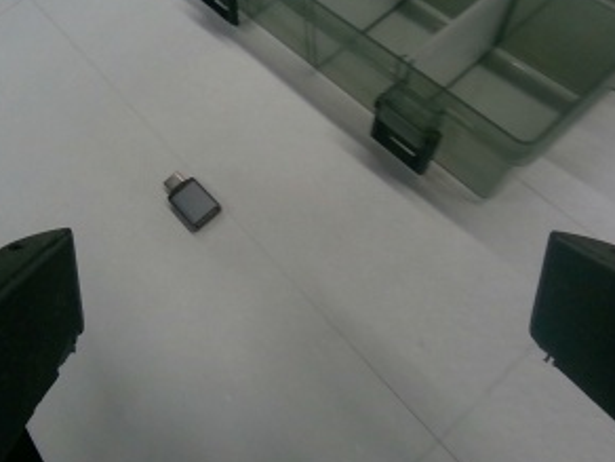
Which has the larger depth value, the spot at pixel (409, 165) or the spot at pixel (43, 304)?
The spot at pixel (409, 165), I'd say.
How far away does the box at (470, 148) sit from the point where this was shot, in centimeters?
About 16.0 cm from the camera.
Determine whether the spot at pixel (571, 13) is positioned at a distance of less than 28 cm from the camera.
Yep
